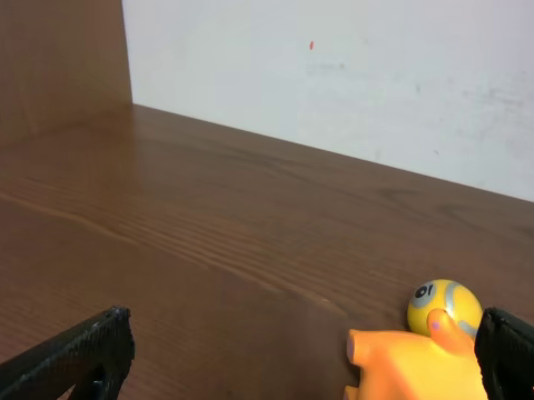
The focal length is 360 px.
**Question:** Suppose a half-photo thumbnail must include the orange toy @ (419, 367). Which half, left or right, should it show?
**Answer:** right

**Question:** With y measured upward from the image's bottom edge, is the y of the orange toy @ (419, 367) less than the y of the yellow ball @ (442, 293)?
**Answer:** yes

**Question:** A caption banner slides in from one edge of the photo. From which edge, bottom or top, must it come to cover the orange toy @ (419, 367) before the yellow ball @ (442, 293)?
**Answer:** bottom

